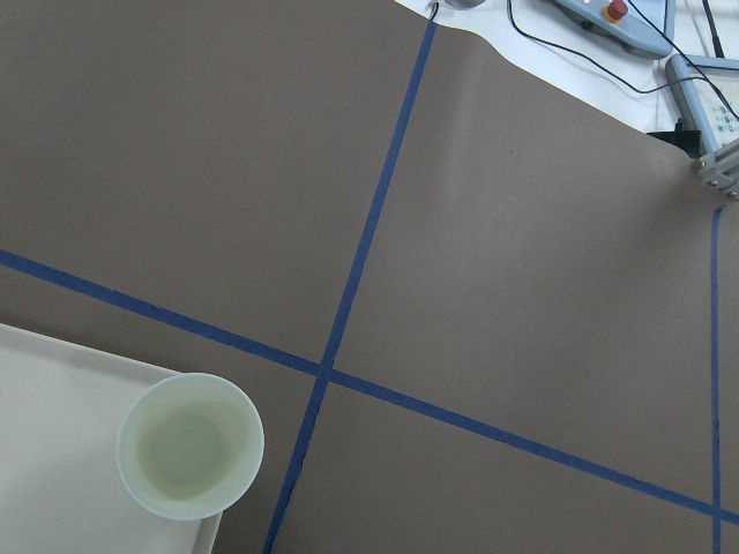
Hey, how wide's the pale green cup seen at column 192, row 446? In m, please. 0.08
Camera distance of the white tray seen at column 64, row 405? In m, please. 0.35
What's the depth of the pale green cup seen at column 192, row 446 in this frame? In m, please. 0.36
